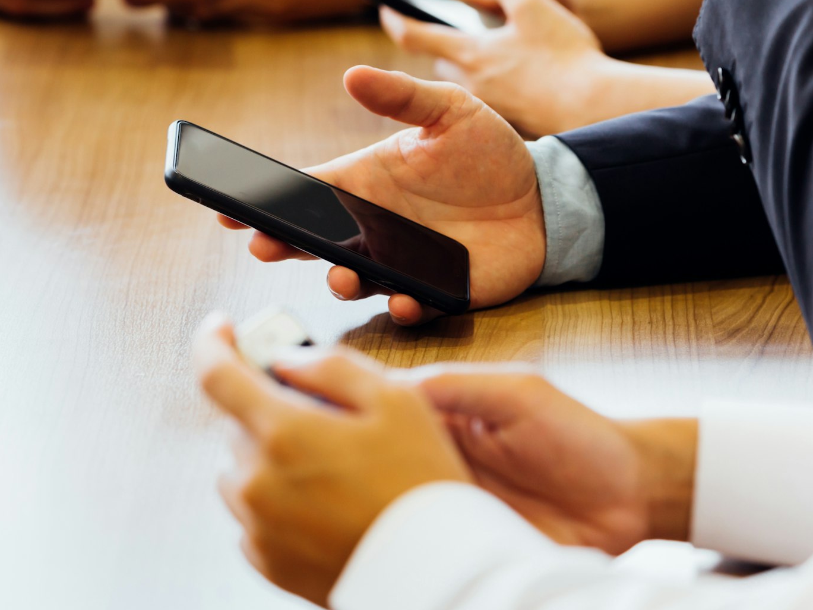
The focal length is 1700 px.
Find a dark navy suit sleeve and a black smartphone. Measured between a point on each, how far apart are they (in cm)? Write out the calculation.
Dark navy suit sleeve: at (674, 197), depth ≈ 80.4 cm
Black smartphone: at (318, 217), depth ≈ 74.2 cm
Difference in the image plane ≈ 17.0 cm
Depth difference = 80.4 - 74.2 = 6.2 cm
Total distance = √(difference in the image plane² + depth difference²) = √(17.0² + 6.2²) = 18.1 cm
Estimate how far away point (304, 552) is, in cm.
56.2
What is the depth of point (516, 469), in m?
0.619
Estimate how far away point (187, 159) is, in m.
0.730
